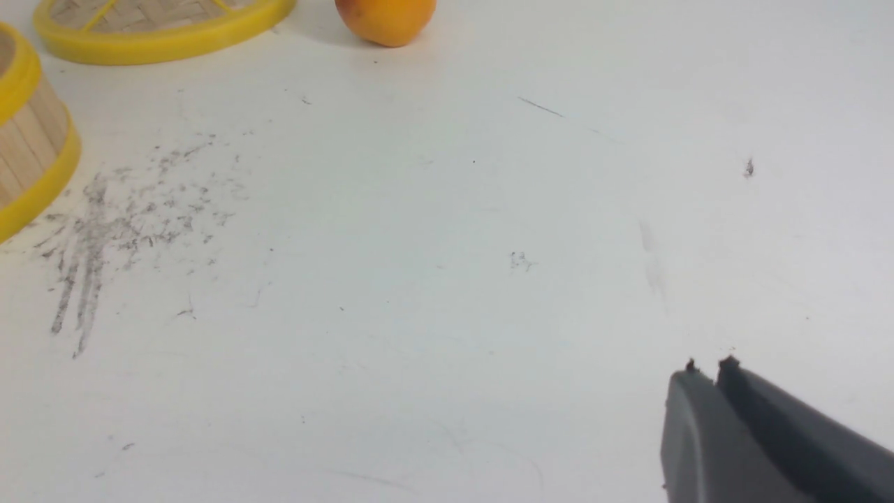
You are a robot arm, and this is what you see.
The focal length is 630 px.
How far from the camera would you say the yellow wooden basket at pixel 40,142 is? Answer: 0.361 m
